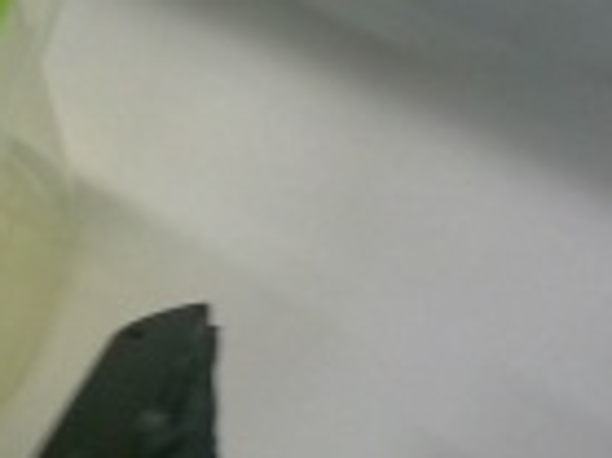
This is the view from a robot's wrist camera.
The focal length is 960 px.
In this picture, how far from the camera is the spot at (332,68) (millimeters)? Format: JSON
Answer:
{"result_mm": 184}
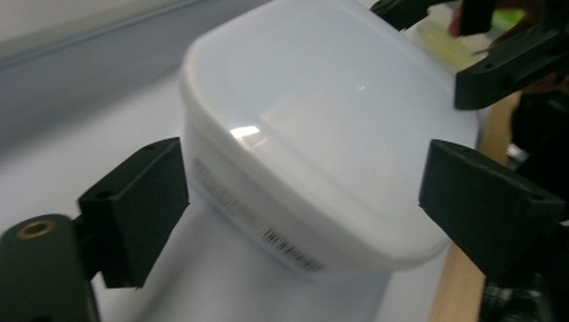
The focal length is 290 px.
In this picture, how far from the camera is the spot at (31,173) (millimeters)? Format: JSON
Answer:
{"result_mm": 124}
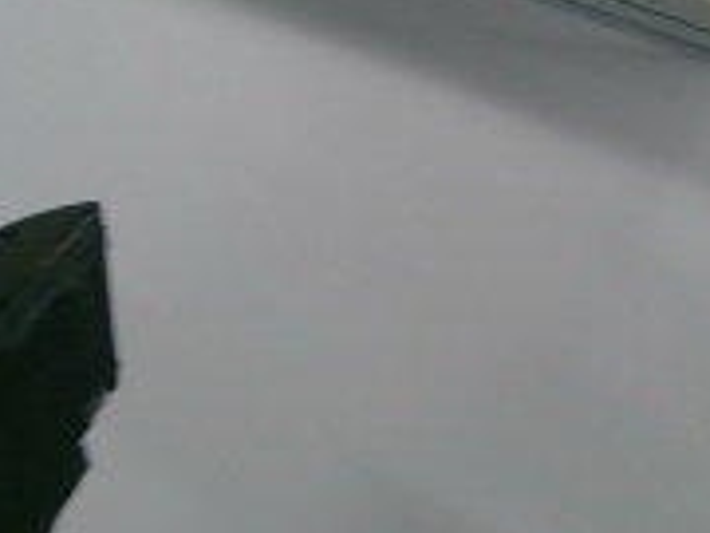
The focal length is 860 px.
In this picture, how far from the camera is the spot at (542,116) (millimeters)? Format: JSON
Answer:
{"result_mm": 212}
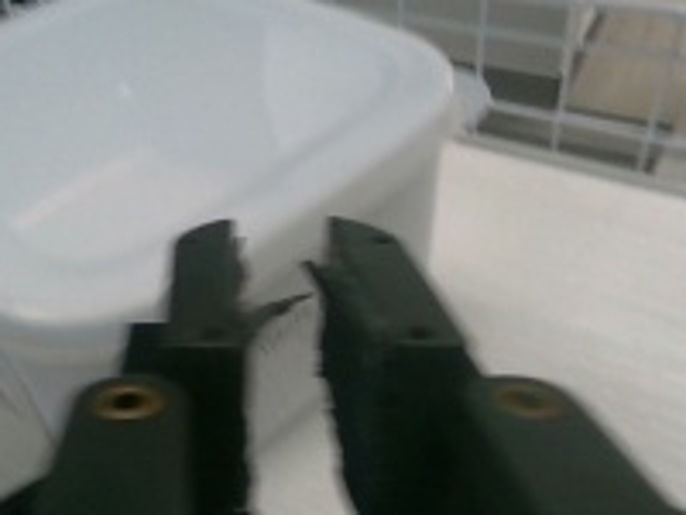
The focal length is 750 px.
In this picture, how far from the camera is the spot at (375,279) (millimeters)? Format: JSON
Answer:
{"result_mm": 93}
